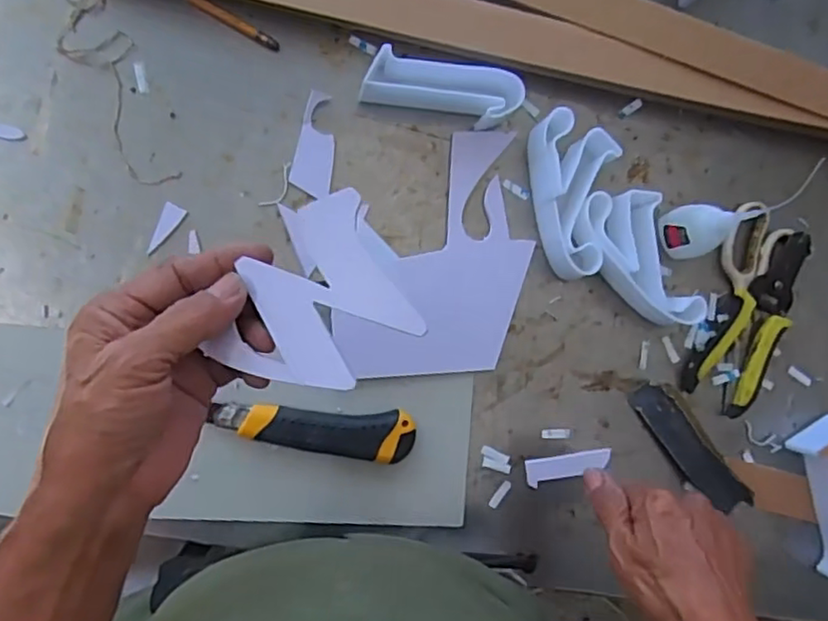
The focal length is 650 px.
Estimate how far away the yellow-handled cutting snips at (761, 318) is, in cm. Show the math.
Edges: (811, 244), (723, 410)
True size ≈ 17.0 cm
Apparent size = √((811 - 723)² + (410 - 244)²) = 188 px
Depth = focal length × true size / apparent size = 650 × 17.0 / 188 = 58.8 cm
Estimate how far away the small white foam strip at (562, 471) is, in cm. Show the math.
Edges: (525, 475), (608, 462)
True size ≈ 7.2 cm
Apparent size = √((608 - 525)² + (475 - 462)²) = 84 px
Depth = focal length × true size / apparent size = 650 × 7.2 / 84 = 55.7 cm
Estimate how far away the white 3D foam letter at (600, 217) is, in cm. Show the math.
Edges: (562, 106), (654, 323)
True size ≈ 20.3 cm
Apparent size = √((654 - 562)² + (323 - 106)²) = 236 px
Depth = focal length × true size / apparent size = 650 × 20.3 / 236 = 55.9 cm
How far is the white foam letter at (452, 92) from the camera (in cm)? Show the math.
Edges: (368, 68), (521, 105)
True size ≈ 13.1 cm
Apparent size = √((521 - 368)² + (105 - 68)²) = 157 px
Depth = focal length × true size / apparent size = 650 × 13.1 / 157 = 54.2 cm
